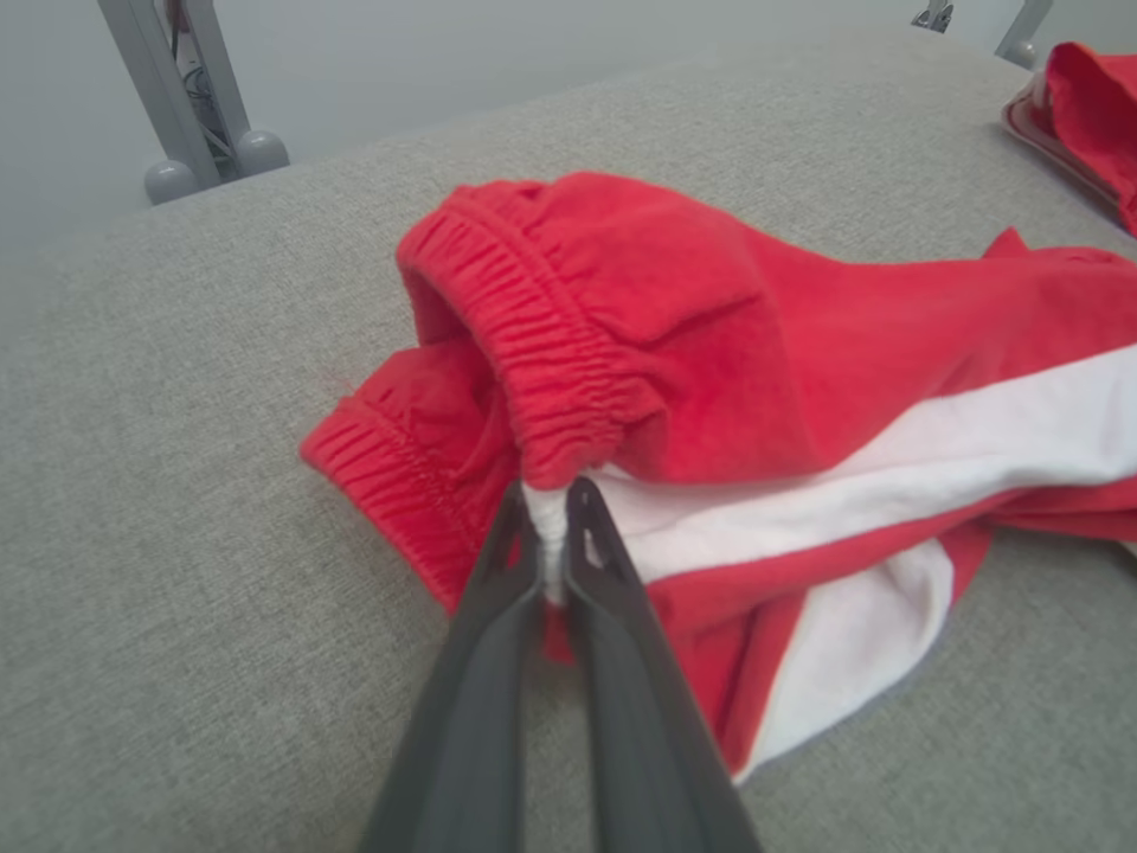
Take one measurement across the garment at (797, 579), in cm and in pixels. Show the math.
Real span: about 12.1 cm
Endpoints: (773, 755), (842, 263)
Span in pixels = sqrt((842 - 773)^2 + (755 - 263)^2) = 497 px
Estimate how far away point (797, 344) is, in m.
0.127
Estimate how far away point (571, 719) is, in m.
0.128
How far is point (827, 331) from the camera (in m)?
0.130
